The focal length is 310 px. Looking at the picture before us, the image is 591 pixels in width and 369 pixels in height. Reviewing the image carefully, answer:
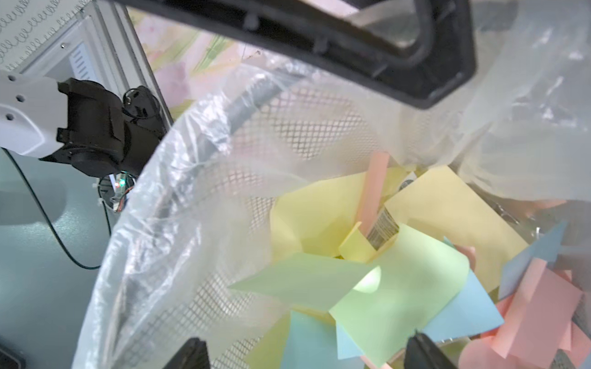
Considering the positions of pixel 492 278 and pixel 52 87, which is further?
pixel 52 87

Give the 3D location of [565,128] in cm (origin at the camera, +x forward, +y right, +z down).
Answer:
(9.1, 8.2, -1.6)

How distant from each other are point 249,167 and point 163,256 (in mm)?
45

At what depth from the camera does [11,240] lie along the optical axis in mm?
545

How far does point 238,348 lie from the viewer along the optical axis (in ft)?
0.56

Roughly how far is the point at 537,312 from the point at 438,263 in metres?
0.07

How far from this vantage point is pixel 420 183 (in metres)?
0.21

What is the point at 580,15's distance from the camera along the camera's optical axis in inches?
2.96

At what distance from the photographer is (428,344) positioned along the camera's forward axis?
0.287 feet

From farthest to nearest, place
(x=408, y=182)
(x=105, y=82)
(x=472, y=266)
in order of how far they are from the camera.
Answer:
(x=105, y=82) → (x=408, y=182) → (x=472, y=266)

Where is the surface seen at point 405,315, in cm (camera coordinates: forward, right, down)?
(15.6, 5.7, 6.2)

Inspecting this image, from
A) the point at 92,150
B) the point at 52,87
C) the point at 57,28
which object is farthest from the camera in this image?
the point at 57,28

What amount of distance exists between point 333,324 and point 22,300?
23.19 inches

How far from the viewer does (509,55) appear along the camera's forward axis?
0.284 feet

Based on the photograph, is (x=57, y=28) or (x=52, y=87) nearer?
(x=52, y=87)

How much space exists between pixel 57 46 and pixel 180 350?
0.69 m

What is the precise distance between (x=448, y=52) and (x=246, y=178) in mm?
90

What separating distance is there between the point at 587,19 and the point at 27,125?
0.38 metres

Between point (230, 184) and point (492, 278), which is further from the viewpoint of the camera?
point (492, 278)

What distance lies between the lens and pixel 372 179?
0.20 metres

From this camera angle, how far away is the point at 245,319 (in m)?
0.18

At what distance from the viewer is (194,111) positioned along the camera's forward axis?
10.9 cm

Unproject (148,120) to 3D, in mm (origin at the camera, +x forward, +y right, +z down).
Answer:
(457, -217, -88)
